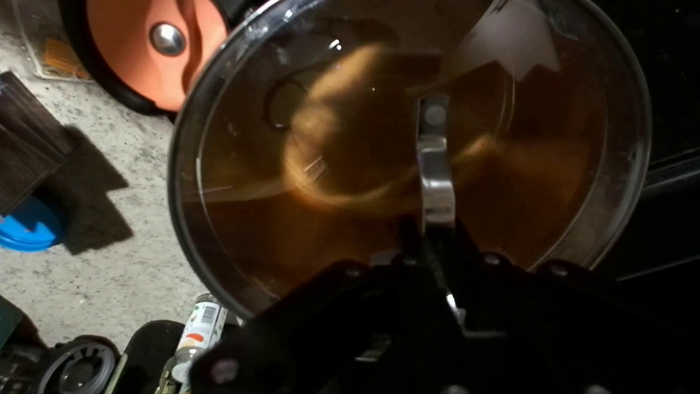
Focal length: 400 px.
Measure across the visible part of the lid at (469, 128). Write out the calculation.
Actual span ≈ 21.5 cm
Edges: (170, 169), (648, 104)
Apparent span = √((648 - 170)² + (169 - 104)²) = 482 px
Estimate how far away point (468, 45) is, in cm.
19.0
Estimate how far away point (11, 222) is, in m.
0.438
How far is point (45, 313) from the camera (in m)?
0.537
